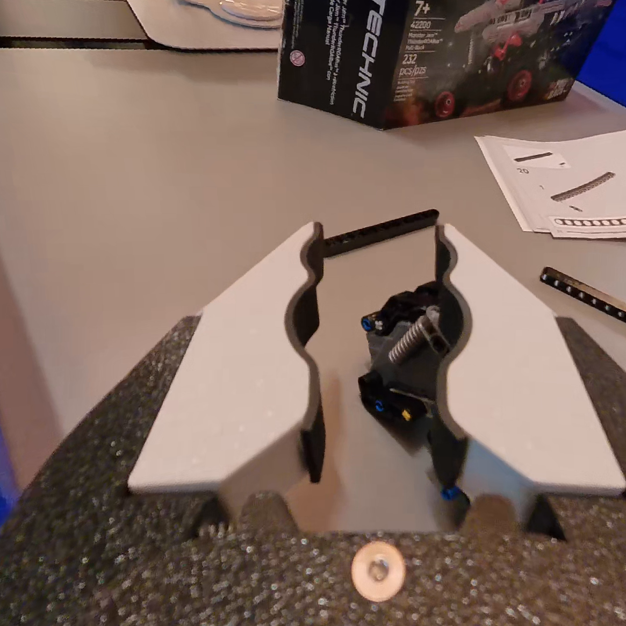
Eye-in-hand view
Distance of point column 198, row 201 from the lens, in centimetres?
Approximately 26 cm.
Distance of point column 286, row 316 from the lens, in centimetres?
Approximately 10 cm.
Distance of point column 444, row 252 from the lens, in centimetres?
Approximately 12 cm.
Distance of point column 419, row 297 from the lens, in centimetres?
Approximately 17 cm.
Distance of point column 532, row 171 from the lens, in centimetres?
Approximately 33 cm.
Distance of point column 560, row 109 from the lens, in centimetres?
Approximately 41 cm.
